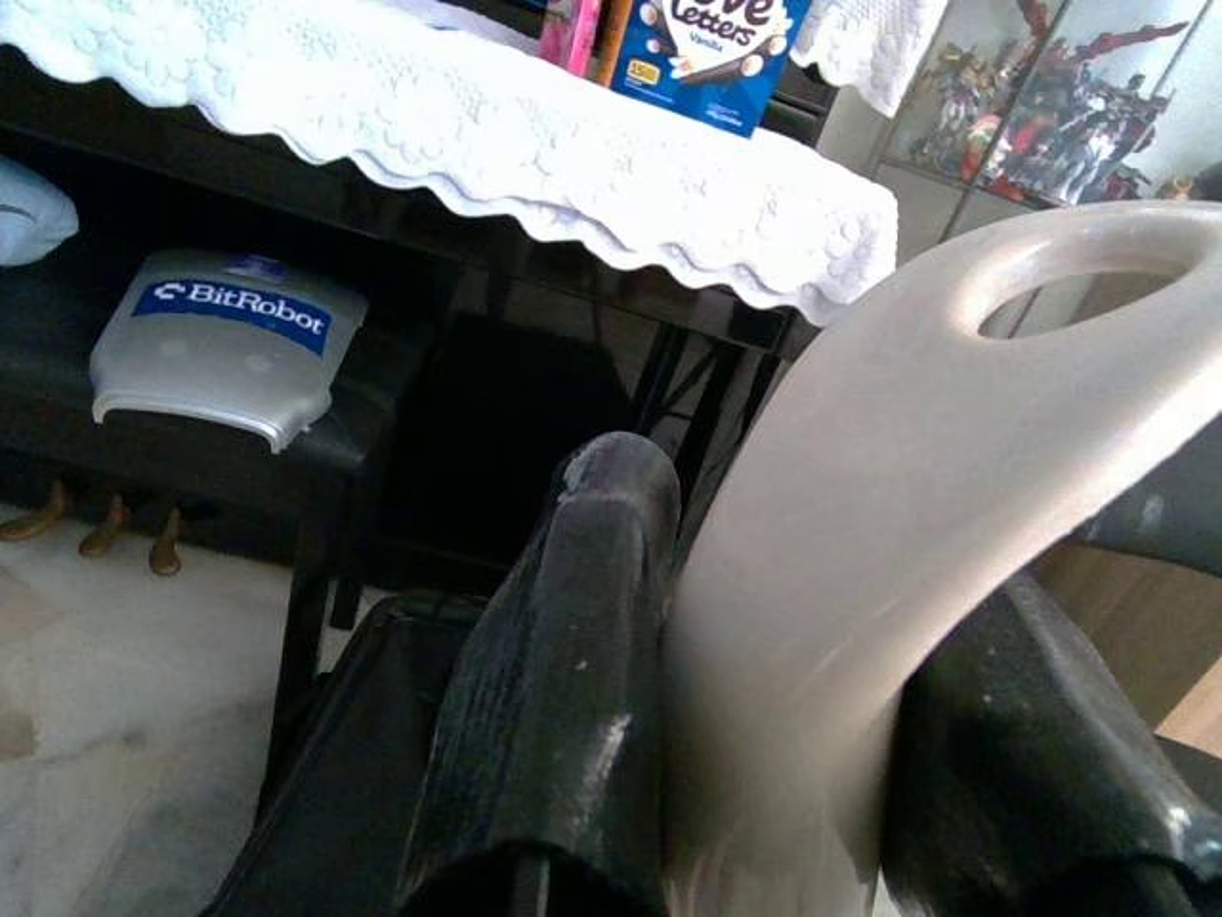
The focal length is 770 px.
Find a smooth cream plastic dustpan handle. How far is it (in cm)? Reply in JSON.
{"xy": [854, 539], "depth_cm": 5.7}
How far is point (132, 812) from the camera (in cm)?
74.2
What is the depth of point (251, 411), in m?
0.55
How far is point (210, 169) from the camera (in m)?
0.54
